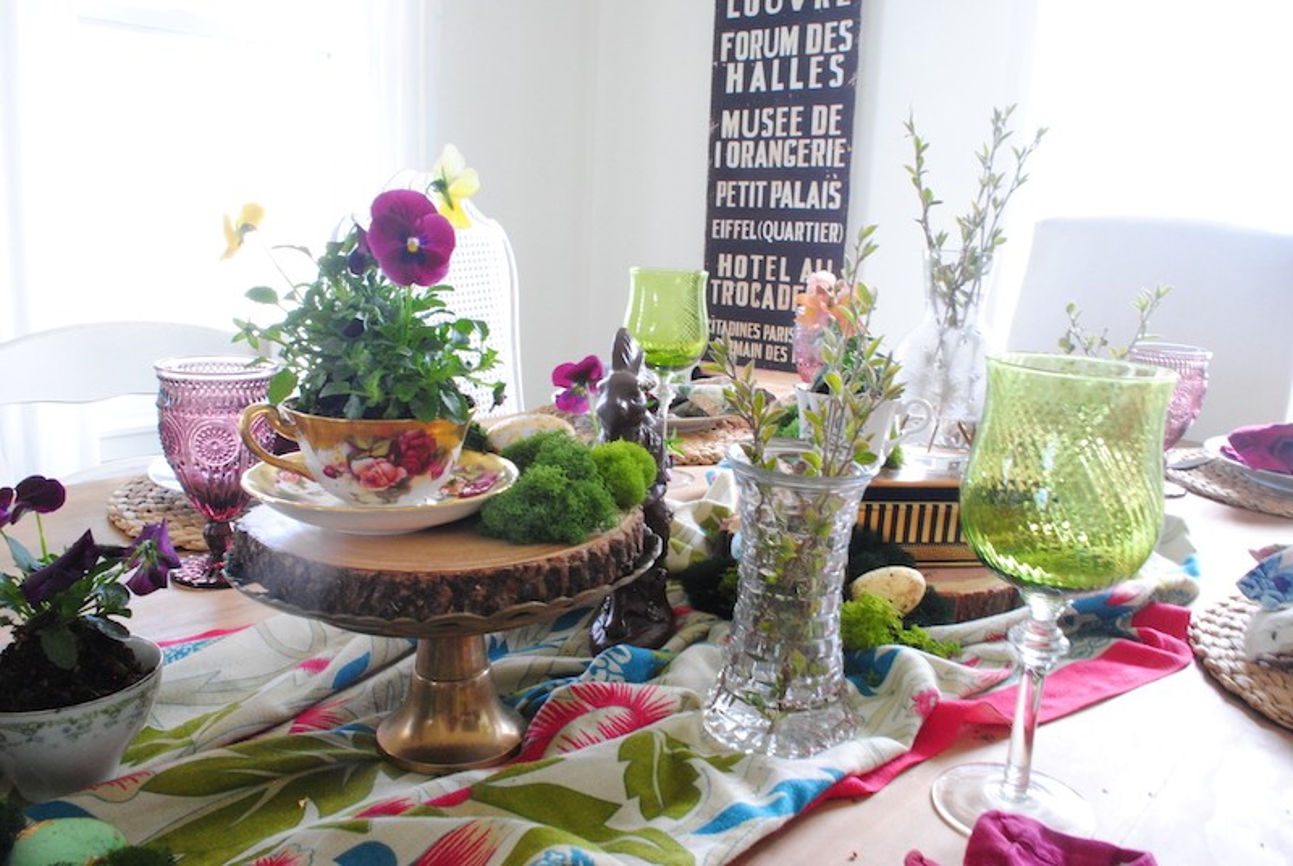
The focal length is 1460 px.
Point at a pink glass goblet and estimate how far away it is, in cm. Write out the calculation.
Location: (210, 446)
Endpoints: (207, 588), (212, 357)
Span in the image = sqrt((212 - 207)**2 + (588 - 357)**2) = 231 px
True span ~ 14.2 cm
Depth = focal length * true span / span in the image = 1460 * 14.2 / 231 = 89.7 cm
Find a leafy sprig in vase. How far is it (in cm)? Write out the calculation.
Location: (797, 542)
Endpoints: (768, 750), (865, 231)
Span in the image = sqrt((865 - 768)**2 + (750 - 231)**2) = 528 px
True span ~ 26.6 cm
Depth = focal length * true span / span in the image = 1460 * 26.6 / 528 = 73.6 cm
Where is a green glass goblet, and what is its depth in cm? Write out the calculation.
Location: (1056, 535)
Endpoints: (1007, 810), (1088, 361)
Span in the image = sqrt((1088 - 1007)**2 + (810 - 361)**2) = 456 px
True span ~ 21.3 cm
Depth = focal length * true span / span in the image = 1460 * 21.3 / 456 = 68.2 cm
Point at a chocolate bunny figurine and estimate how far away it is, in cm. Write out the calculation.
Location: (642, 428)
Endpoints: (626, 328), (642, 645)
Span in the image = sqrt((642 - 626)**2 + (645 - 328)**2) = 317 px
True span ~ 18.9 cm
Depth = focal length * true span / span in the image = 1460 * 18.9 / 317 = 87.0 cm
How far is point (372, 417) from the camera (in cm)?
72.5
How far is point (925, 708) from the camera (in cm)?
76.0
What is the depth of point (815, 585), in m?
0.73
